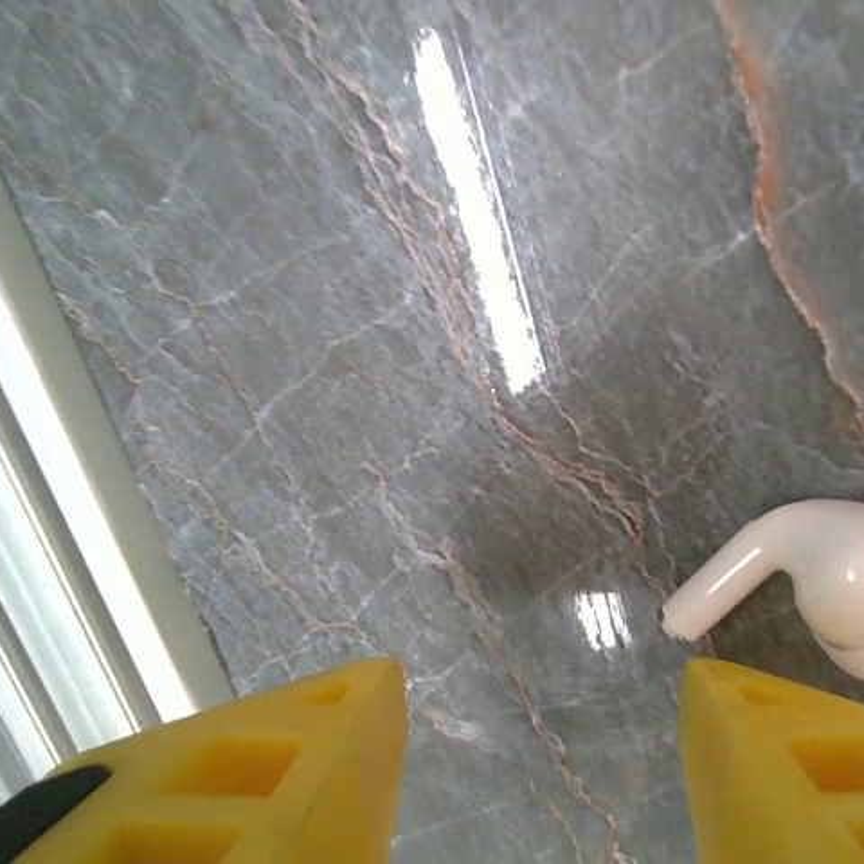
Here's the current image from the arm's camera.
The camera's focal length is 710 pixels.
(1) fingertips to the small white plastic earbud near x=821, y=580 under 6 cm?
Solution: Yes.
